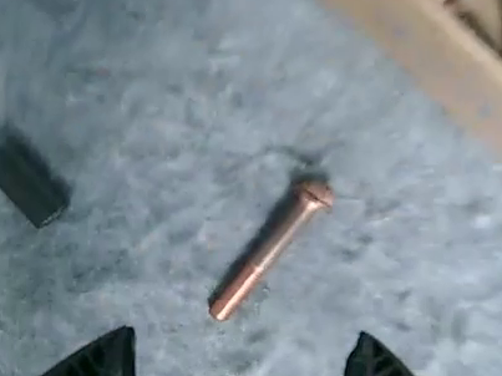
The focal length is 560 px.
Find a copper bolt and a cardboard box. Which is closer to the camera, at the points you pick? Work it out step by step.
Copper bolt: at (269, 254), depth ≈ 24.0 cm
Cardboard box: at (404, 35), depth ≈ 21.0 cm
Comparison: 21.0 < 24.0
Closer: cardboard box
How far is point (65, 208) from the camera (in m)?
0.240
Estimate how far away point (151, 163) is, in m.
0.243
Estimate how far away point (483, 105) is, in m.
0.213
